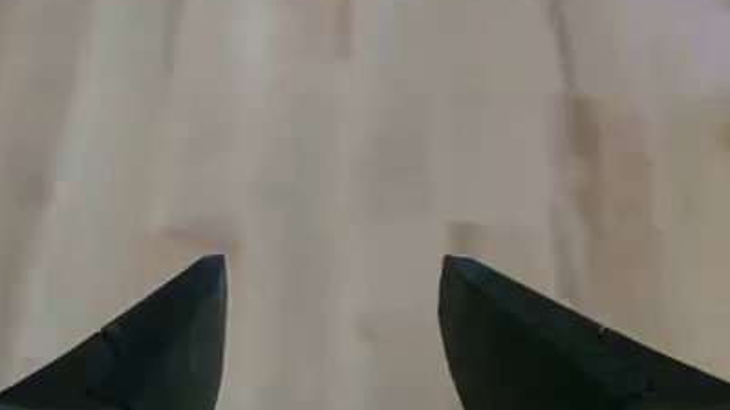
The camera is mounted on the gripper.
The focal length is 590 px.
More than 400 millimetres between the camera and point (681, 334)? Answer yes or no. No
what depth is point (458, 86) at
Report lengths in mm. Just the number. 287
For the log: distance between point (26, 275) and point (458, 86), in mm? Just the number. 213
